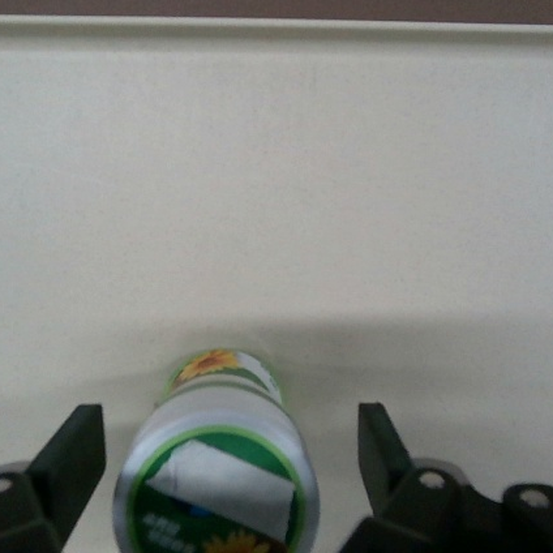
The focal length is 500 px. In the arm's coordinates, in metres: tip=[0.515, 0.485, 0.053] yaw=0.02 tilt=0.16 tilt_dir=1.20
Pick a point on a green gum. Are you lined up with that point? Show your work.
Green gum: pixel (217, 462)
Going straight down, the gripper lands at: (232, 413)
Error right in the image: about -0.004 m
Error up in the image: about -0.005 m
Image right, in the arm's axes = (cos(yaw), sin(yaw)) = (cos(0.02), sin(0.02)) = (1.000, 0.020)
Image up, in the arm's axes = (-sin(yaw), cos(yaw)) = (-0.020, 1.000)
Move = error right * image right + error up * image up = -0.004 * (1.000, 0.020) + (-0.005) * (-0.020, 1.000) = (-0.004, -0.005) m
Target = tip + move = (0.515, 0.485) + (-0.004, -0.005) = (0.511, 0.480) m
Length of the move = sqrt((-0.004)^2 + (-0.005)^2) = 0.006 m
Lined up (within 0.02 m)? 0.006 < 0.02, so yes
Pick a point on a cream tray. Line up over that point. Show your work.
Cream tray: pixel (232, 188)
Going straight down, the gripper lands at: (232, 413)
Error right in the image: about 0.002 m
Error up in the image: about 0.078 m
Image right, in the arm's axes = (cos(yaw), sin(yaw)) = (cos(0.02), sin(0.02)) = (1.000, 0.020)
Image up, in the arm's axes = (-sin(yaw), cos(yaw)) = (-0.020, 1.000)
Move = error right * image right + error up * image up = 0.002 * (1.000, 0.020) + 0.078 * (-0.020, 1.000) = (0.000, 0.078) m
Target = tip + move = (0.515, 0.485) + (0.000, 0.078) = (0.515, 0.563) m
Length of the move = sqrt(0.000^2 + 0.078^2) = 0.078 m
Lined up to begin with (within 0.02 m)? 0.078 >= 0.02, so no
